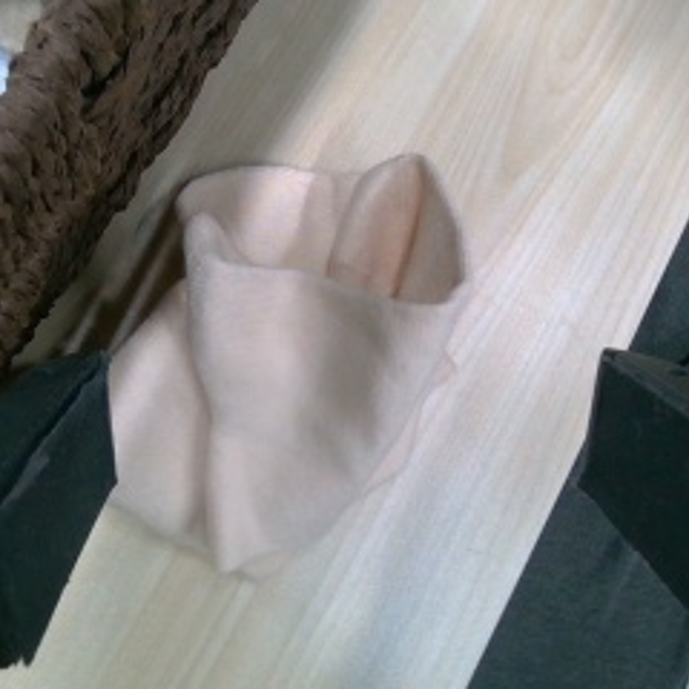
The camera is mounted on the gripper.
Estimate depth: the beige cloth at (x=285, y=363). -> 15.1 cm or so.
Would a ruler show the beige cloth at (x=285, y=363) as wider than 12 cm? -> No.
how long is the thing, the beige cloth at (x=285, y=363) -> Approximately 12.0 cm.
